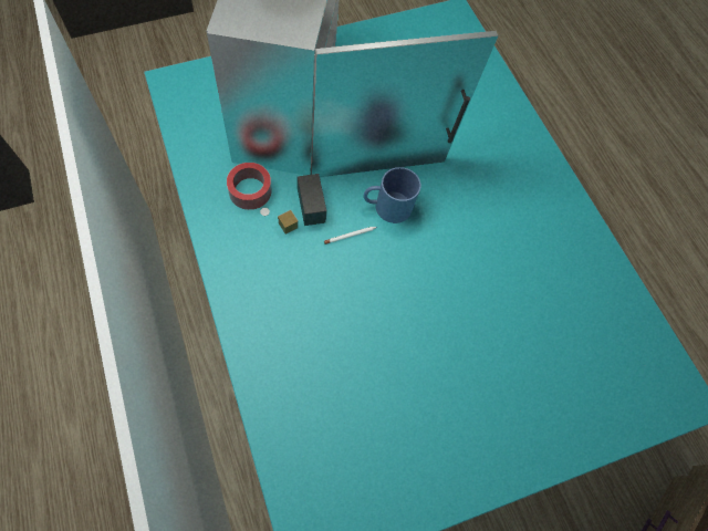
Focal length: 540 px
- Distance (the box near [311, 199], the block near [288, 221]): 0.08 metres.
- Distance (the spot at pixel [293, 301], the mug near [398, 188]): 0.39 metres.
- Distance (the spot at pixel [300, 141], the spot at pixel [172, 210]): 1.04 metres.
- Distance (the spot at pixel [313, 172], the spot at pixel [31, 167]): 1.45 metres.
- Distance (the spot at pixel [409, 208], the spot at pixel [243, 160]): 0.44 metres.
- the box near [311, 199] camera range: 1.29 metres.
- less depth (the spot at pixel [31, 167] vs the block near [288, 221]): The block near [288, 221].
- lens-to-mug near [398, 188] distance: 1.37 metres.
